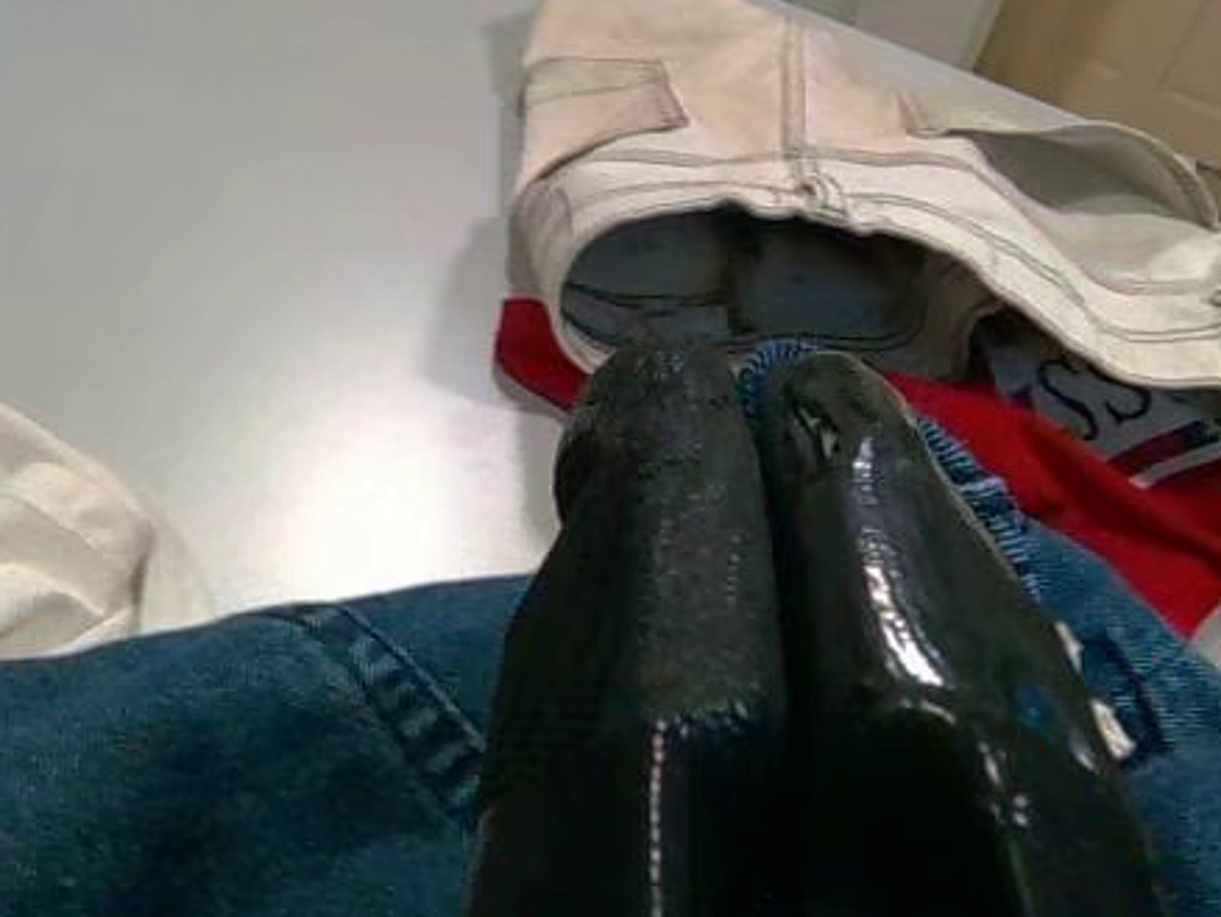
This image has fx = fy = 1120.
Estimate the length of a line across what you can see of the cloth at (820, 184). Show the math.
Physical size ≈ 32.5 cm
Endpoints: (521, 156), (1215, 222)
Size in pixels = sqrt((1215 - 521)^2 + (222 - 156)^2) = 697 px
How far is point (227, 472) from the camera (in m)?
0.363
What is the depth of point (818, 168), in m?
0.435
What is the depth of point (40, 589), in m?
0.292
